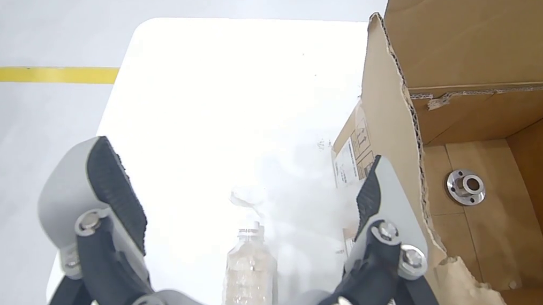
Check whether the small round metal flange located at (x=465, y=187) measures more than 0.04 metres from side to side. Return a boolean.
true
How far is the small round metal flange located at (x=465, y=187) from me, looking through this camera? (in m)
It's 0.363 metres away.
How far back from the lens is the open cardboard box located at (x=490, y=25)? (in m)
I'd say 0.218 metres.
